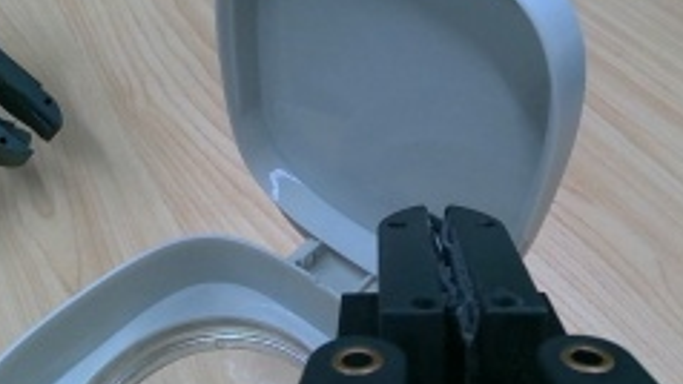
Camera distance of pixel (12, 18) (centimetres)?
40.3 centimetres.
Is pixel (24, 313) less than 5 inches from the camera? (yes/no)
No.
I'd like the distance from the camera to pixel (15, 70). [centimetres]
28.7 centimetres.
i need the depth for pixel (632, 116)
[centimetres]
35.6 centimetres.
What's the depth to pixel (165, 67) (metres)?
0.374 metres.
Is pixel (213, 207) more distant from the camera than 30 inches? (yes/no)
No.
